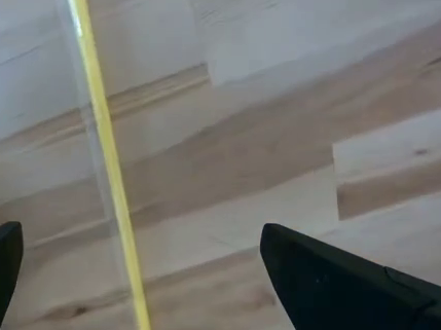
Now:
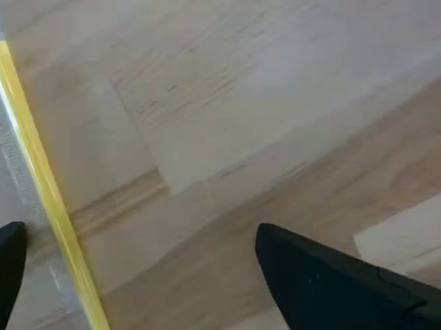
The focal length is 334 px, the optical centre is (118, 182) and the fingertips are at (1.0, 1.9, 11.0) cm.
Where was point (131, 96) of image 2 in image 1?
[201, 2]
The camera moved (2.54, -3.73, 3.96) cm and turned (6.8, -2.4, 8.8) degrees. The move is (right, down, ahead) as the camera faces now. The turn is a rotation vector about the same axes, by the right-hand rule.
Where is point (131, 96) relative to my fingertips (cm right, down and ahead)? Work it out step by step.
Match in image 1: (201, 2)
Lens distortion: small
Without the rotation = (201, 2) rotated by (-6.8, 2.4, -8.8) degrees = (186, 38)
Parallax in y = 38 − 96 = -58 px
Pixels from centre = 38 − 182 = -144 px
Depth = (focal length × move down − pixels from centre × move ahead) / parallax = (334 × (-3.73) − (-144) × 3.96) / (-58) = (-1245.82 − (-570.24)) / (-58) = -675.58 / (-58) = 11.6 cm
Right of the camera = (x − centre x) × depth / focal length = (131 − 118) × 11.6 / 334 = 0.5 cm
Down from the camera = (y − centre y) × depth / focal length = (96 − 182) × 11.6 / 334 = -3.0 cm
From the fingertips = (right, down, depth) − fingertips = (0.5, -3.0, 11.6) − (1.0, 1.9, 11.0) = (-0.5, -4.9, 0.6) cm
Would the fingertips close on that exact spot? no
